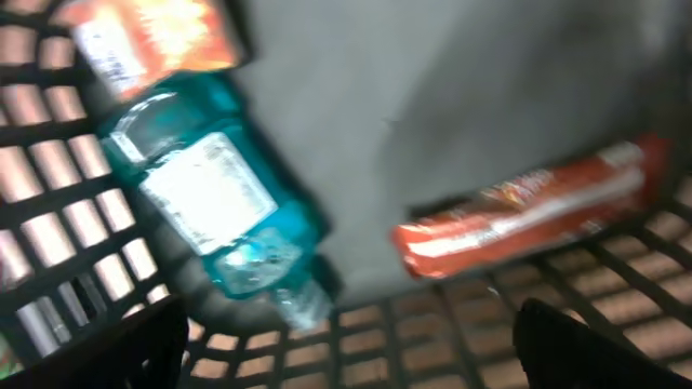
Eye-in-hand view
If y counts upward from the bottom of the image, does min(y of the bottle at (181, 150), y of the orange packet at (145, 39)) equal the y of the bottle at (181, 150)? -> yes
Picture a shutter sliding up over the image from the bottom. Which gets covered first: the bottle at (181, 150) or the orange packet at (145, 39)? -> the bottle
